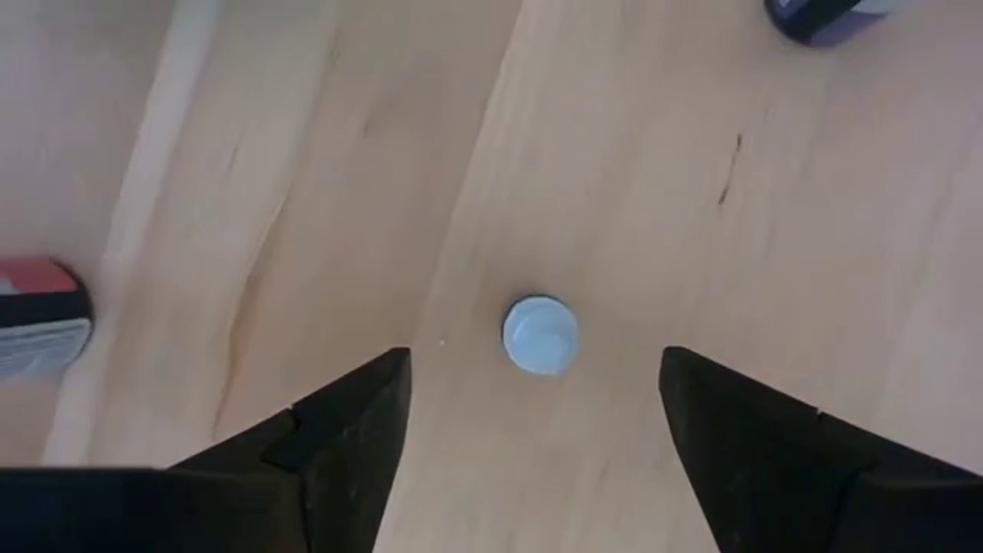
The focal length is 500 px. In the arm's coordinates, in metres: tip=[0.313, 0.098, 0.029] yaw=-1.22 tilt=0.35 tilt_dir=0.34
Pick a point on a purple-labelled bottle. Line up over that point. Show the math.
Purple-labelled bottle: pixel (817, 22)
Spot straight below the gripper: (530, 346)
Error right in the image ≈ 0.078 m
Error up in the image ≈ 0.090 m
Image right, in the arm's axes = (cos(yaw), sin(yaw)) = (cos(-1.22), sin(-1.22)) = (0.344, -0.939)
Image up, in the arm's axes = (-sin(yaw), cos(yaw)) = (0.939, 0.344)
Move = error right · image right + error up · image up = 0.078 · (0.344, -0.939) + 0.090 · (0.939, 0.344) = (0.111, -0.042) m
New position = tip + move = (0.313, 0.098) + (0.111, -0.042) = (0.424, 0.056) m
Distance to move = √(0.111² + (-0.042)²) = 0.119 m
Lined up already (within 0.02 m)? 0.119 ≥ 0.02, so no
